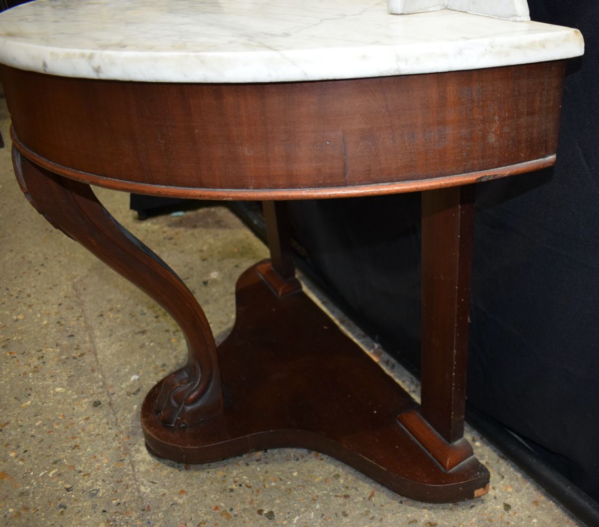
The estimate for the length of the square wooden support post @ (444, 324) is 1.4 ft.
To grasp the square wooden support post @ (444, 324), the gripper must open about 0.2 ft.
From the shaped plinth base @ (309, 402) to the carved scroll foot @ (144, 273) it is 1.3 ft.
